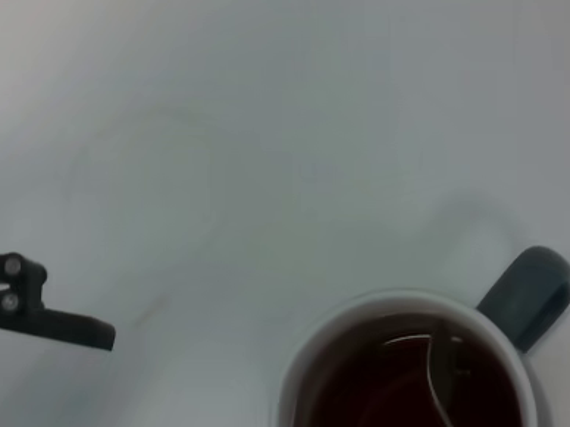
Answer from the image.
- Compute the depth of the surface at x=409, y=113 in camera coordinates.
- 15.1 inches
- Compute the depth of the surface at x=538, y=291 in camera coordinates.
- 12.8 inches
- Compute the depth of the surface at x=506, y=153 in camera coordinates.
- 14.5 inches
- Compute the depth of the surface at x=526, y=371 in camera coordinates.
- 13.3 inches
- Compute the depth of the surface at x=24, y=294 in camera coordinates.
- 9.4 inches
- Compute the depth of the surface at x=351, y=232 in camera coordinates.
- 14.7 inches
